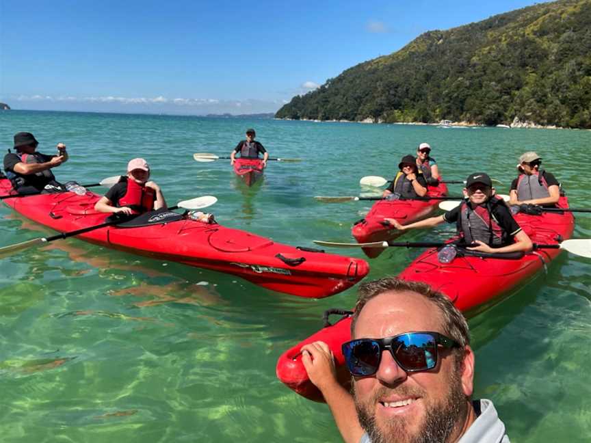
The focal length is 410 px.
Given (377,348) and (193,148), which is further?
(193,148)

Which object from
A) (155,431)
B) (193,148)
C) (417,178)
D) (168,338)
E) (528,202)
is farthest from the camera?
(193,148)

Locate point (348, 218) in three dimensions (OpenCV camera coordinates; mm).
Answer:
(1183, -69, 9234)

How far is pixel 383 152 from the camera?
27328 mm

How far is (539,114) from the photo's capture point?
74.9m

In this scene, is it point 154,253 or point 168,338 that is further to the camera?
point 154,253

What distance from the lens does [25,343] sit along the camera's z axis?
3988 millimetres

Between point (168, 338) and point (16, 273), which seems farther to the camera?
point (16, 273)

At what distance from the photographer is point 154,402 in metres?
3.25

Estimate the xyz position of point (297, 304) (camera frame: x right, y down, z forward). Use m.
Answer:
(0.02, 0.99, 4.93)

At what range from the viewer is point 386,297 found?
1.66 metres

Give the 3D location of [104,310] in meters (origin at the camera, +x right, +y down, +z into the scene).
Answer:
(-2.17, 1.01, 4.72)

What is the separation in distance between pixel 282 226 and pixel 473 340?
488cm

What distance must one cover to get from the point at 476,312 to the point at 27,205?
299 inches

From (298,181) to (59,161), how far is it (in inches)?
314

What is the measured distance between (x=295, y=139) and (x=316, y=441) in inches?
1494

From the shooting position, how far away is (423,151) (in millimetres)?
9484

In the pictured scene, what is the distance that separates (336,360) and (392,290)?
1346mm

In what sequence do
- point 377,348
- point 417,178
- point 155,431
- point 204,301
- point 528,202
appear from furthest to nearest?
point 417,178 > point 528,202 > point 204,301 > point 155,431 > point 377,348

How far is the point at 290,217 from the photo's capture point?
9.19 m

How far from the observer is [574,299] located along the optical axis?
515 centimetres

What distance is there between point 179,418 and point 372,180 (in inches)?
350

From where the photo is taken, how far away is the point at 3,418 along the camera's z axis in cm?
305
